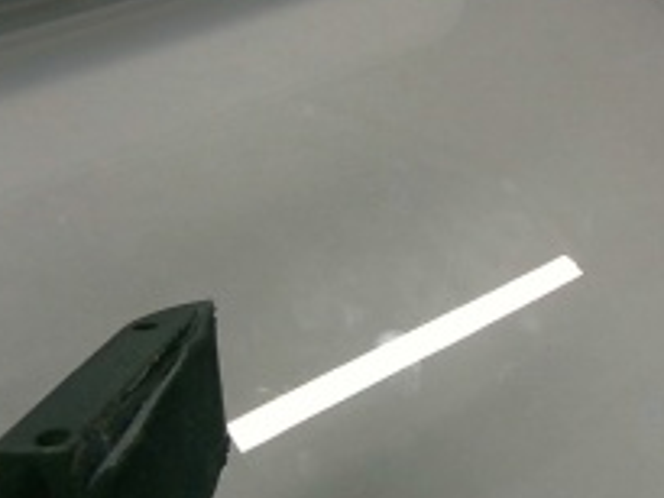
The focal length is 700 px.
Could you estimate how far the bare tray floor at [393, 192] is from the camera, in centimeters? Depth: 17.4cm.
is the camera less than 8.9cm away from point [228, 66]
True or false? False.
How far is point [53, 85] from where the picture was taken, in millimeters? Roughly 186mm.
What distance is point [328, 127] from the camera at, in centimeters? 18.5cm.
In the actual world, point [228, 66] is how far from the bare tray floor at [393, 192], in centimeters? Best guess: 5.8cm.
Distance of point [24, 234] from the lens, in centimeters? Close to 16.2cm.
